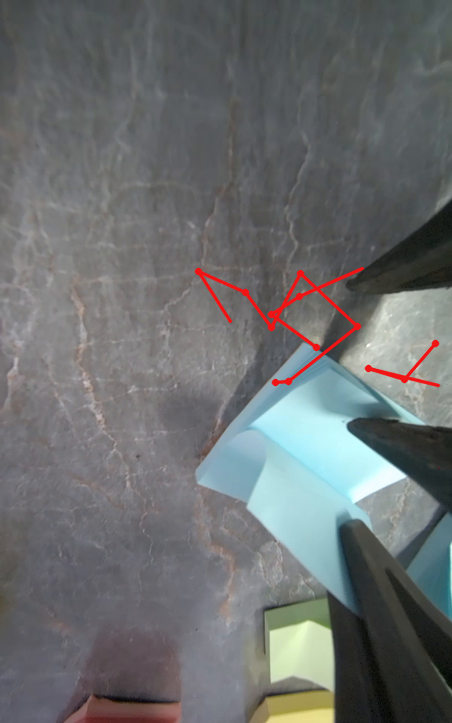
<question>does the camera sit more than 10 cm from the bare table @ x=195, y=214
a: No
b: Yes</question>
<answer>a</answer>
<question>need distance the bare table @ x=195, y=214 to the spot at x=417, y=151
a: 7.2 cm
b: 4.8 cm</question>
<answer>a</answer>
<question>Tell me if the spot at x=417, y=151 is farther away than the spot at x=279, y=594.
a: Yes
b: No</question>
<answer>b</answer>
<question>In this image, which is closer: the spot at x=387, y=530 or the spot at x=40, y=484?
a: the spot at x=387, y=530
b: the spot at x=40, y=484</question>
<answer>b</answer>
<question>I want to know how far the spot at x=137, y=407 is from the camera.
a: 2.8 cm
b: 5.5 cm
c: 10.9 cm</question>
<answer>c</answer>
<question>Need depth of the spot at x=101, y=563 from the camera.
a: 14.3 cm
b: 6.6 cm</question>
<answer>a</answer>
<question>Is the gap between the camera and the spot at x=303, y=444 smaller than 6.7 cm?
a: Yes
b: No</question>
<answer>b</answer>
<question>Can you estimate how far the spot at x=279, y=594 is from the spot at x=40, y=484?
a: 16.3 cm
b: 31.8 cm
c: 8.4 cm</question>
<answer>a</answer>
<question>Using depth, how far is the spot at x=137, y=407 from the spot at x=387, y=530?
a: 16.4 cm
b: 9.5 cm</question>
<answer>a</answer>
